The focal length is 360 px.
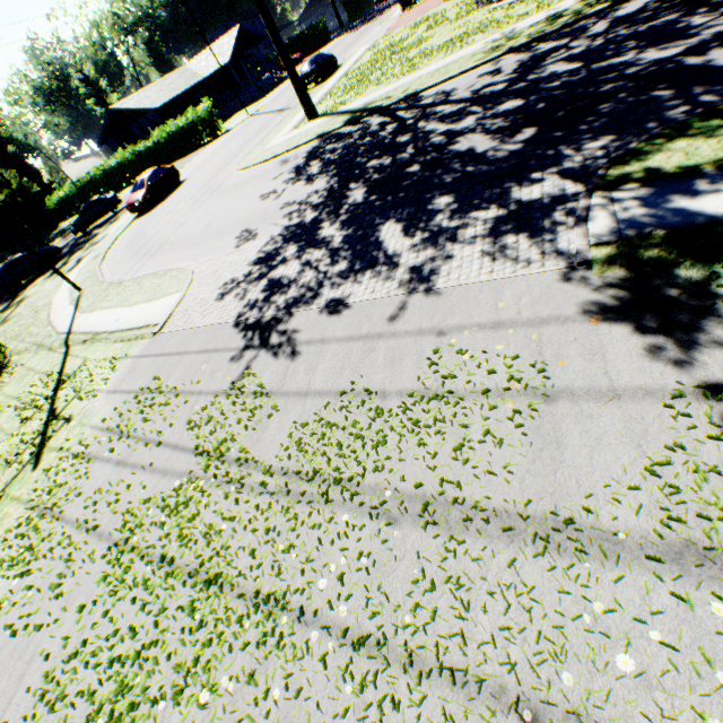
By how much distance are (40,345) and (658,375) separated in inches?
733

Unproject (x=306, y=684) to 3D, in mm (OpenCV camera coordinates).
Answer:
(-489, 2879, 3227)

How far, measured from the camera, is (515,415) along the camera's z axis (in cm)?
401

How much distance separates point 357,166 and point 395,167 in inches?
81.8

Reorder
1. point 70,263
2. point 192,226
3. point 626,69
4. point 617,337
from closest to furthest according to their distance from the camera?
point 617,337 → point 626,69 → point 192,226 → point 70,263

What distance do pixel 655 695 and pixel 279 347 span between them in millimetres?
6244

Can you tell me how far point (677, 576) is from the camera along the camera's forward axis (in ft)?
8.70

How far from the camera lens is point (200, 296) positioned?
10227mm

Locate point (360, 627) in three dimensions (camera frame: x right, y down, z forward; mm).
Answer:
(-5, 2451, 3330)

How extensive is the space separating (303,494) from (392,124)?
13.6 metres

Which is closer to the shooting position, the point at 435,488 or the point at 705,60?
the point at 435,488

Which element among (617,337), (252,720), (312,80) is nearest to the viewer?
(252,720)

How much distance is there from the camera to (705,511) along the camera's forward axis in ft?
9.30

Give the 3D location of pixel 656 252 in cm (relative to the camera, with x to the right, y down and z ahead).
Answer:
(370, -136, 452)

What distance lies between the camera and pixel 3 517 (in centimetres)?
720

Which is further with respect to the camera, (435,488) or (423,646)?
(435,488)

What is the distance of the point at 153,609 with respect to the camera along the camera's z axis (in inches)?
172

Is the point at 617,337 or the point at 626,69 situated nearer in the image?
the point at 617,337

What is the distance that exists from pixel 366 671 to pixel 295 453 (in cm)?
252

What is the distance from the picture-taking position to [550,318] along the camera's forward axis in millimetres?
4660

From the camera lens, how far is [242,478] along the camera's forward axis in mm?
5109

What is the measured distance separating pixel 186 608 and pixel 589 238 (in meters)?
7.03

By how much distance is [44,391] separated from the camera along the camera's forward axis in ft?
35.5
